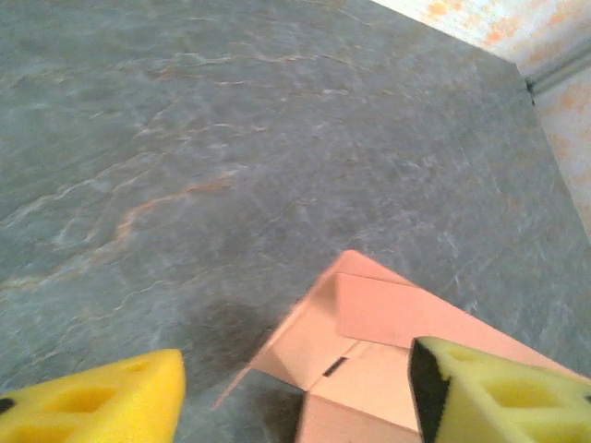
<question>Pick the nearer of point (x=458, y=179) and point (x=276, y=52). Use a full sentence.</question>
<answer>In this photo, of point (x=458, y=179) and point (x=276, y=52), the one closer to the camera is point (x=276, y=52).</answer>
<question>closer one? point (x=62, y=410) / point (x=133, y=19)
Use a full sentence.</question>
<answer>Measured from the camera, the closer of point (x=62, y=410) and point (x=133, y=19) is point (x=62, y=410).</answer>
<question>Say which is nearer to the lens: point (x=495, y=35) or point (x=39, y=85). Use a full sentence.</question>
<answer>Point (x=495, y=35) and point (x=39, y=85) differ in depth, and the closer of them is point (x=39, y=85).</answer>
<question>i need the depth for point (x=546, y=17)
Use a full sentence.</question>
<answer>Relative to the camera, point (x=546, y=17) sits at a depth of 53.8 centimeters.</answer>
